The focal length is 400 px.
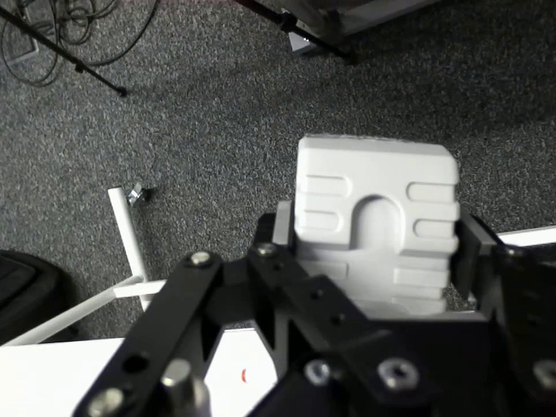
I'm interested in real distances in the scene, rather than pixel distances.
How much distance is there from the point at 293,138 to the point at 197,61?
34.5 cm

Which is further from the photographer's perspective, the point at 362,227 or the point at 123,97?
the point at 123,97

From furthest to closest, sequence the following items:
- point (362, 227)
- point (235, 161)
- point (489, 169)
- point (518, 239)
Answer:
point (235, 161)
point (489, 169)
point (518, 239)
point (362, 227)

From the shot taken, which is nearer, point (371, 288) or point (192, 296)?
point (192, 296)

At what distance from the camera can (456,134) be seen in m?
0.91

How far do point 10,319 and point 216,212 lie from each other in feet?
2.30

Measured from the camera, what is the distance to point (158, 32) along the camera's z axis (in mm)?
1105

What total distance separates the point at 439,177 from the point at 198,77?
1048 mm

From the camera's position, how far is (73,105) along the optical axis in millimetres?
1249

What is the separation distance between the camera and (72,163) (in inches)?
51.02

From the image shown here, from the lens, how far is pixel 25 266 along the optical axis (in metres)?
1.35

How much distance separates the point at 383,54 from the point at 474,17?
199 mm

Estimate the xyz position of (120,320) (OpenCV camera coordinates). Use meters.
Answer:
(-0.540, 0.385, 1.367)

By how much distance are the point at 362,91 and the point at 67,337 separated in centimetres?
132.5

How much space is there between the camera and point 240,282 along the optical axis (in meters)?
0.12

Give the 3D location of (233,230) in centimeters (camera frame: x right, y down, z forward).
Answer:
(-12.8, 6.3, 114.9)

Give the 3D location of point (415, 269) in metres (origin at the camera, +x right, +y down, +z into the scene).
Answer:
(0.050, 0.022, 0.145)

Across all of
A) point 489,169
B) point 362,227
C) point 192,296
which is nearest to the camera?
point 192,296

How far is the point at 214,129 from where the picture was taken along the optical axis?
3.633ft

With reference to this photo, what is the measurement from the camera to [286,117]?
1.03 meters

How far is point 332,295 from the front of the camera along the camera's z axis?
98 millimetres

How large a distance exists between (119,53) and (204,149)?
15.04 inches

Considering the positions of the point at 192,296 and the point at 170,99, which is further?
the point at 170,99
